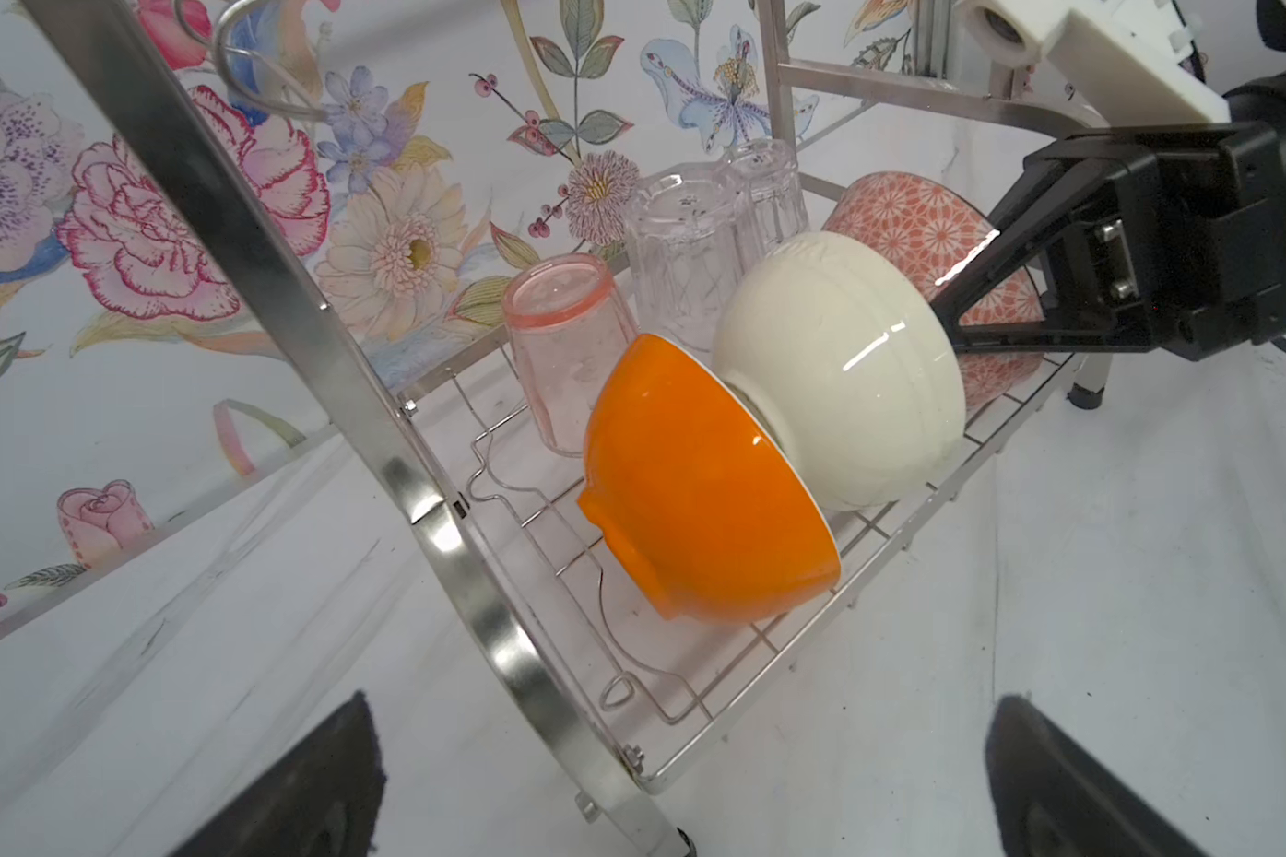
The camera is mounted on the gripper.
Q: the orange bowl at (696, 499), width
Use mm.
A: 99 mm
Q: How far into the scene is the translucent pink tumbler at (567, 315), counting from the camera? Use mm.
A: 295 mm
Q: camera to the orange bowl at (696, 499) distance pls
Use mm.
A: 203 mm
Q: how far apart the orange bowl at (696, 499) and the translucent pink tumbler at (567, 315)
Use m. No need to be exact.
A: 0.13 m
